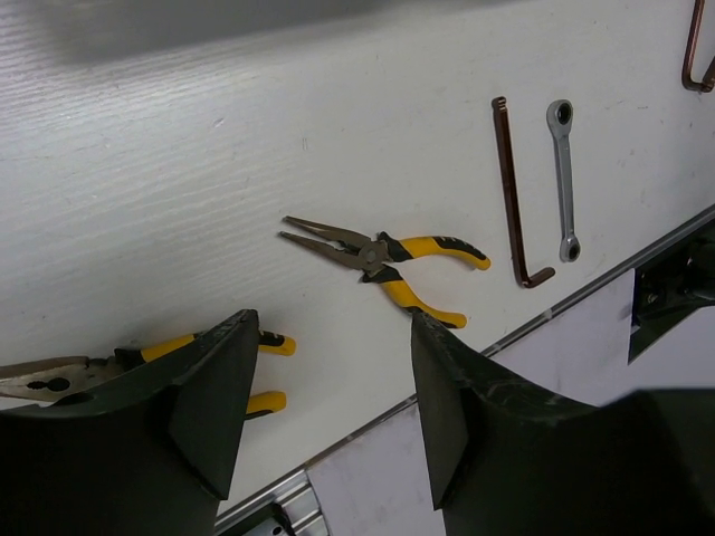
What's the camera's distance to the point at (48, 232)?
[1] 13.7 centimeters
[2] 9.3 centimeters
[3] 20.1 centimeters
[3] 20.1 centimeters

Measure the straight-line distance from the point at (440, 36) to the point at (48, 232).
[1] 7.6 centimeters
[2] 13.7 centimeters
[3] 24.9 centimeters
[3] 24.9 centimeters

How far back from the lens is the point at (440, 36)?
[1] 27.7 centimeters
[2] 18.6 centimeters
[1] 27.7 centimeters

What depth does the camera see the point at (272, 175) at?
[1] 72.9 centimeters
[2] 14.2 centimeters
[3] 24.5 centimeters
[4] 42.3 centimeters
[3] 24.5 centimeters

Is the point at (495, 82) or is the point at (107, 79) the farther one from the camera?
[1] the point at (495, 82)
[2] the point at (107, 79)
[1] the point at (495, 82)

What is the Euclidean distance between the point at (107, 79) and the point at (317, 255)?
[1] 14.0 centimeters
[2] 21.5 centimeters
[1] 14.0 centimeters

